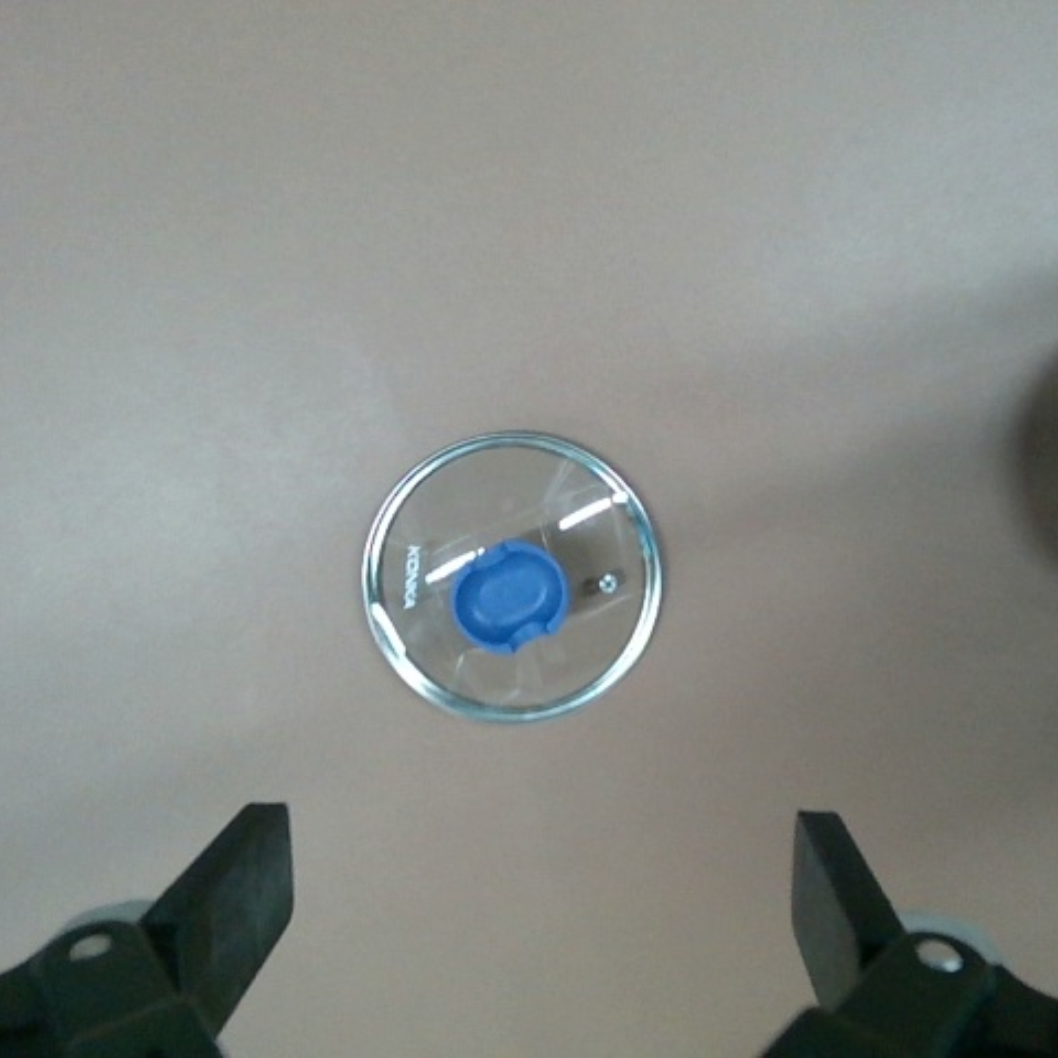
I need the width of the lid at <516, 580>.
0.172 m
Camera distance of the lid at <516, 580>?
0.450 m
